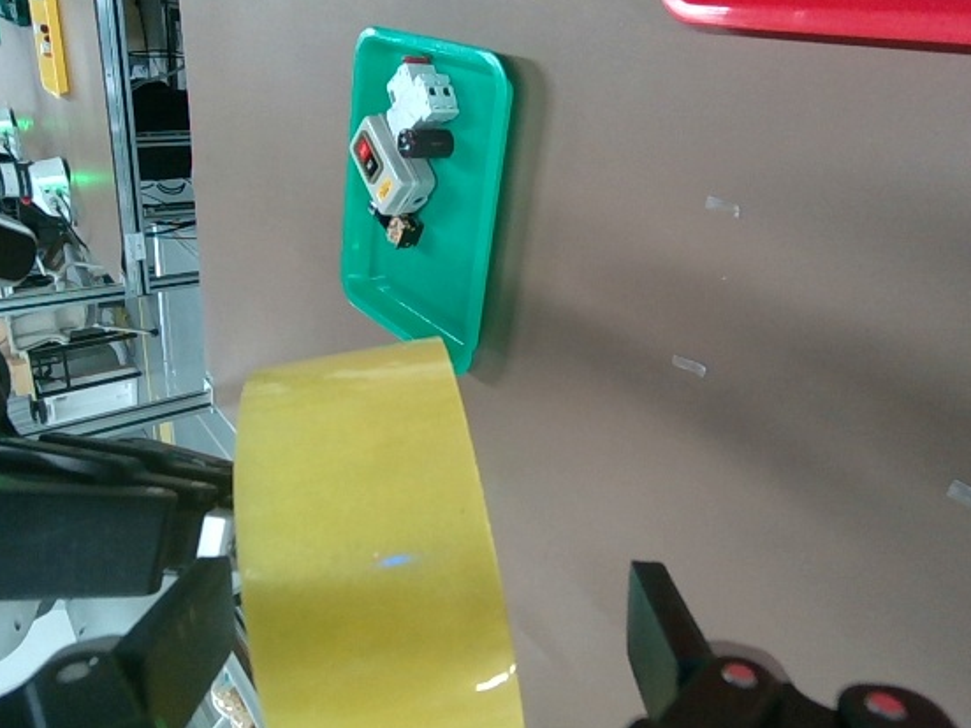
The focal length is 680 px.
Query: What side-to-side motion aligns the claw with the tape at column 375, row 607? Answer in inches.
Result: left 0.5
